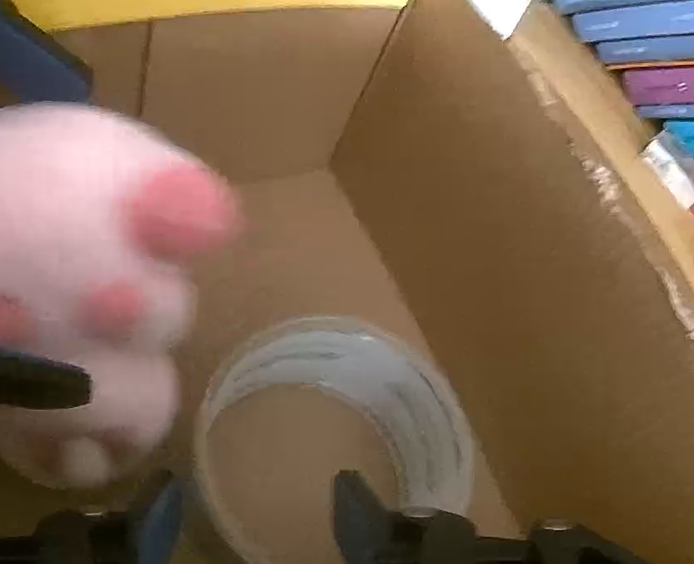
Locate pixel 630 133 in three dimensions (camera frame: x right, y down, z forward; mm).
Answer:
(168, -88, 333)

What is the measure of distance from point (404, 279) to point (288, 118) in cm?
8.0

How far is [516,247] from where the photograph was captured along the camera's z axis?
196mm

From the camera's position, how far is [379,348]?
19.1cm

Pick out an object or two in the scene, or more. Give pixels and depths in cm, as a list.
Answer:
- box (565,283): 18.1 cm
- tape roll (340,441): 21.9 cm

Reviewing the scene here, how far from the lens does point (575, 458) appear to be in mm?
187

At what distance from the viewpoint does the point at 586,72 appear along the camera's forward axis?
0.354 metres

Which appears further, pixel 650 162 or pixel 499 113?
pixel 650 162

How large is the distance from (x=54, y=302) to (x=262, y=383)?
98 millimetres

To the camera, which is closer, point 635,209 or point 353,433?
point 635,209

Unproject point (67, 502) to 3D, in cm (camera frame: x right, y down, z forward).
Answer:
(-9.0, 7.1, 17.9)

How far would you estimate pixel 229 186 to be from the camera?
10.39 inches

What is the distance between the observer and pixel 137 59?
178mm

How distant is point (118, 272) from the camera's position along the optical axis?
13.6cm

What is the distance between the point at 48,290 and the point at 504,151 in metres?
0.140

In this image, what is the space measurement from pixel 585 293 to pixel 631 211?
2.8cm

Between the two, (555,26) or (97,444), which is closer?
(97,444)

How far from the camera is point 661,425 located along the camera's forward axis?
15.7 centimetres
